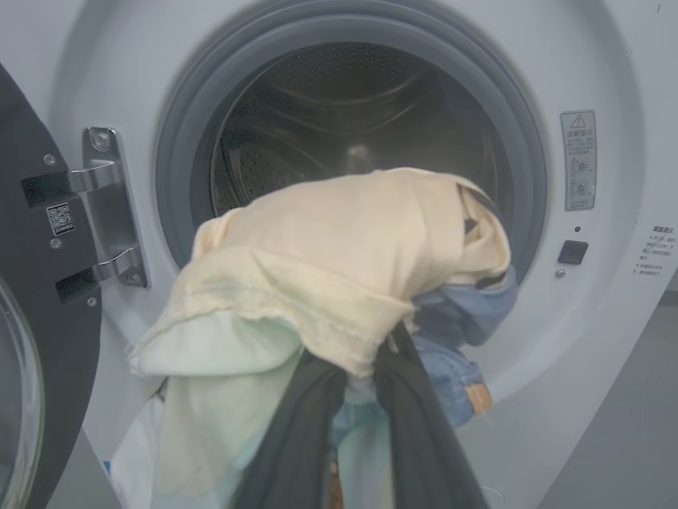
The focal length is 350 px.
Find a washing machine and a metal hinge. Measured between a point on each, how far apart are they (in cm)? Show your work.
Washing machine: pixel (119, 115), depth: about 23.9 cm
Metal hinge: pixel (94, 181), depth: about 23.7 cm
Difference across the image: about 5.0 cm
Depth difference = 23.9 - 23.7 = 0.2 cm
Straight-line distance = sqrt(difference across the image^2 + depth difference^2) = sqrt(5.0^2 + 0.2^2) = 5.0 cm
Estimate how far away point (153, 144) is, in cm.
25.0
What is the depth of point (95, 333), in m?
0.257
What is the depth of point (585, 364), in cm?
33.4
